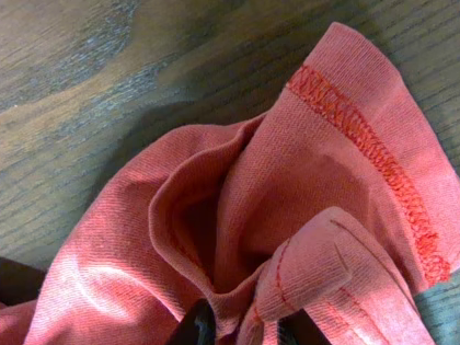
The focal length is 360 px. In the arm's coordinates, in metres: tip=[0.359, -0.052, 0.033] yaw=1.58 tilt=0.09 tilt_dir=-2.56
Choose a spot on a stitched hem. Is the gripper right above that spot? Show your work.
Stitched hem: pixel (367, 142)
Spot straight below the gripper: (249, 245)
Offset right in the image ≈ 0.033 m
Offset up in the image ≈ 0.045 m
Image right, in the arm's axes = (cos(yaw), sin(yaw)) = (cos(1.58), sin(1.58)) = (-0.009, 1.000)
Image up, in the arm's axes = (-sin(yaw), cos(yaw)) = (-1.000, -0.009)
Move = offset right · image right + offset up · image up = 0.033 · (-0.009, 1.000) + 0.045 · (-1.000, -0.009) = (-0.045, 0.033) m
Target = tip + move = (0.359, -0.052) + (-0.045, 0.033) = (0.314, -0.019) m
Distance to move = √((-0.045)² + 0.033²) = 0.056 m
Lined up (within 0.02 m)? 0.056 ≥ 0.02, so no
